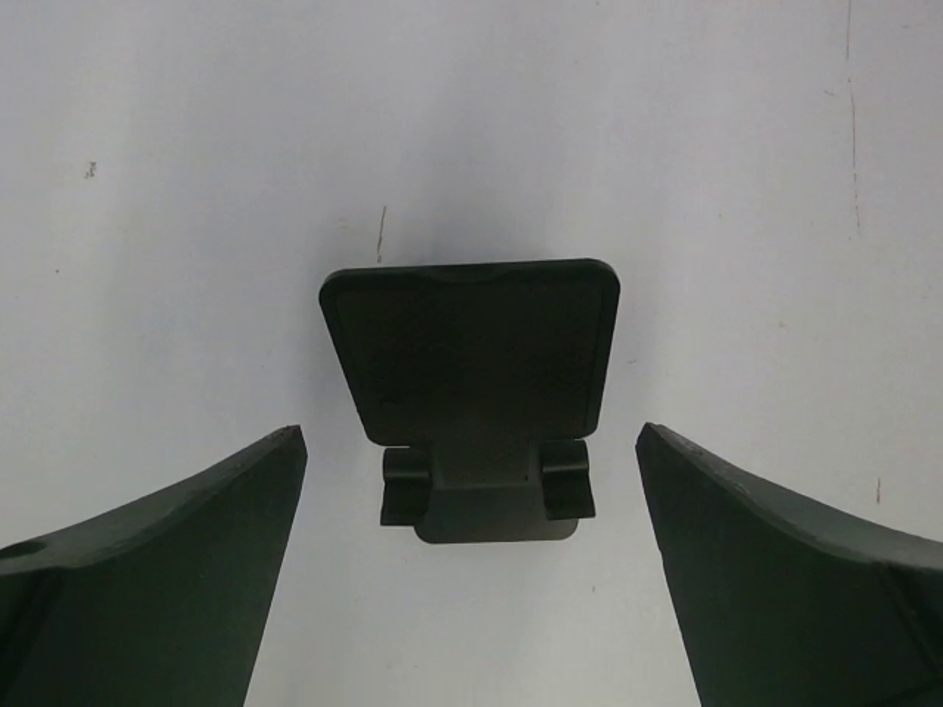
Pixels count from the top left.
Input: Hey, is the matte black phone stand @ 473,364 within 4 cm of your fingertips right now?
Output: Yes.
